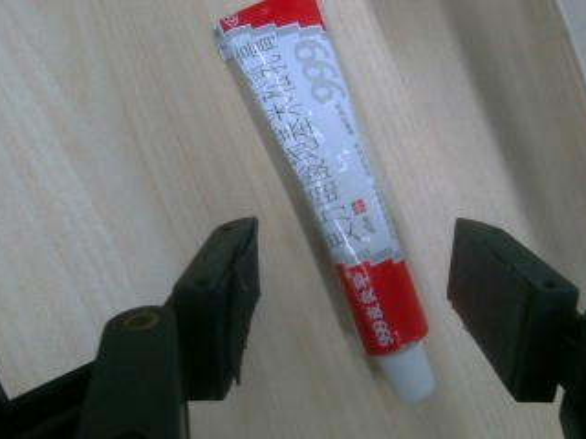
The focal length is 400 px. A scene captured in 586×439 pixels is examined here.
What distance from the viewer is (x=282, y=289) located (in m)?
0.133

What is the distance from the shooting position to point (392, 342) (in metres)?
0.111

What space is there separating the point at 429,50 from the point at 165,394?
12.3cm

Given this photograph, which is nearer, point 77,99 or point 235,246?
point 235,246

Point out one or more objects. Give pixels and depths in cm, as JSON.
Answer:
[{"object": "tube", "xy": [326, 174], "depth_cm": 11.3}]

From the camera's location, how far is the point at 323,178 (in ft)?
0.370

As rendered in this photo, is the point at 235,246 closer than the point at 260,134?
Yes

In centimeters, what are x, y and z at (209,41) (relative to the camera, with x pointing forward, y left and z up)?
(12.7, 2.6, 5.7)

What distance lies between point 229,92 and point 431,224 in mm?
79

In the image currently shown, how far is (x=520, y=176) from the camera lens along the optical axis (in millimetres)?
129

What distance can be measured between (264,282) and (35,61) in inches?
3.94

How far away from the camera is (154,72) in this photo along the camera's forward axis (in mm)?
128

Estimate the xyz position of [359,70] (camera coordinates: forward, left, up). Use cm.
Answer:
(12.7, -2.2, 4.8)

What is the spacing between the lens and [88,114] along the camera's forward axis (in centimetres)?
13.0

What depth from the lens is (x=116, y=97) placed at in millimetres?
129

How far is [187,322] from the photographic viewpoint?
0.070 metres

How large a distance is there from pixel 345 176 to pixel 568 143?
81 mm

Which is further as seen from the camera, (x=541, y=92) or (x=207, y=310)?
(x=541, y=92)
